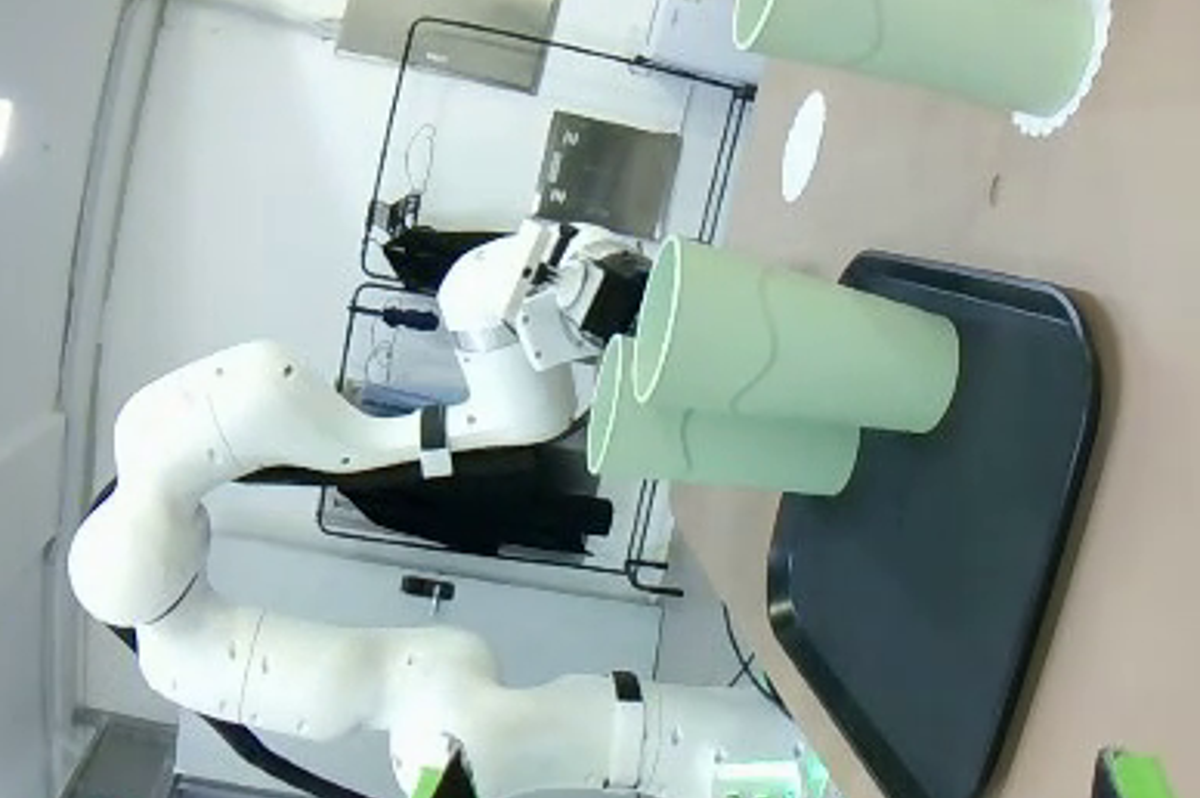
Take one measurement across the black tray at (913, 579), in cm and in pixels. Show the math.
True span ≈ 26.4 cm
Opposite edges: (861, 755), (991, 274)
Apparent span = √((991 - 861)² + (755 - 274)²) = 498 px
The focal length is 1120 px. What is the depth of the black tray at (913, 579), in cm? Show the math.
Depth = focal length · true span / apparent span = 1120 · 26.4 / 498 = 59.4 cm
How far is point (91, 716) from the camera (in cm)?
411.2
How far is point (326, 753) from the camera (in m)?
4.269
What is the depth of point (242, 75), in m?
3.724
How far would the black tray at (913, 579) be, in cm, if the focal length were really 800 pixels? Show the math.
Depth = focal length · true span / apparent span = 800 · 26.4 / 498 = 42.4 cm
